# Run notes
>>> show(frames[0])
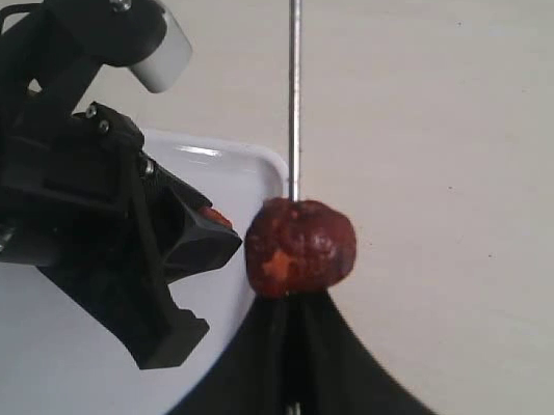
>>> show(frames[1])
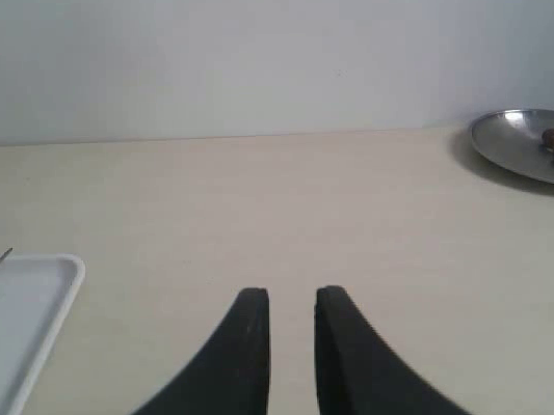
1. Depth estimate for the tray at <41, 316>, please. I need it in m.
About 0.390 metres.
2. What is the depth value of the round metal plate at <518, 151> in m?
About 0.649 metres.
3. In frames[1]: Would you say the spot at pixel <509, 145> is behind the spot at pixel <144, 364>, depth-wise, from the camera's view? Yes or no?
Yes.
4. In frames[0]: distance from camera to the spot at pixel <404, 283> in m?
About 0.264 metres.
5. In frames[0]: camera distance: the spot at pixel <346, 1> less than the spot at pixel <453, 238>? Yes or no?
No.
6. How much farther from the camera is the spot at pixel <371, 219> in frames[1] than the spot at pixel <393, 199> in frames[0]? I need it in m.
0.222 metres.
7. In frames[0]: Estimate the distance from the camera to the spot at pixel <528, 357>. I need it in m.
About 0.241 metres.
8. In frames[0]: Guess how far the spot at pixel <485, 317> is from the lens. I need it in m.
About 0.250 metres.
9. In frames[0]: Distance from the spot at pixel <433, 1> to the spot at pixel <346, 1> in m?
About 0.054 metres.
